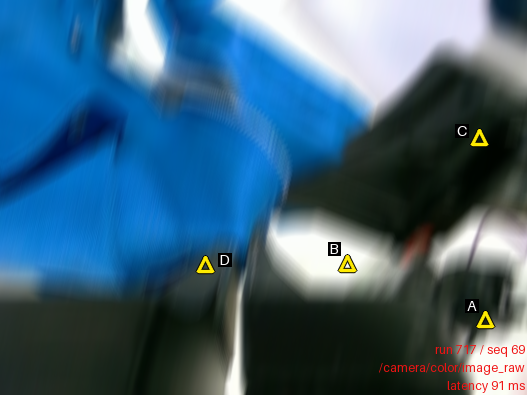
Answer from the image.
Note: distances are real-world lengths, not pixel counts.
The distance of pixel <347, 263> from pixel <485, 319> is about 173 mm.
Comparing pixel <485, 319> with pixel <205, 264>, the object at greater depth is pixel <485, 319>.
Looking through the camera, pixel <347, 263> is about 471 mm away.
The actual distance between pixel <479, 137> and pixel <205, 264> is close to 137 mm.
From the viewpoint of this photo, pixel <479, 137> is 148 mm away.
